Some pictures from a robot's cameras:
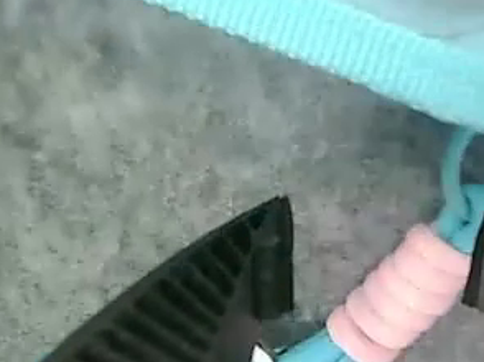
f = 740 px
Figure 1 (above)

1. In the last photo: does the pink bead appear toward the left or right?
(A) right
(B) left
(A) right
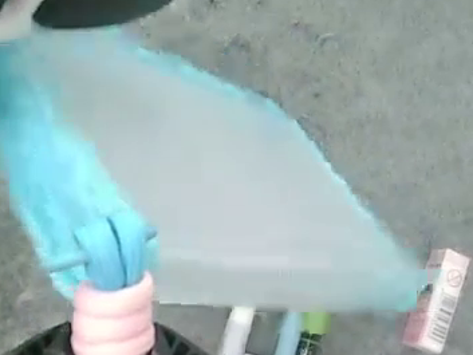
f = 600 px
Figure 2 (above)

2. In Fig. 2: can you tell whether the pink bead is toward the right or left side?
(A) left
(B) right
(A) left
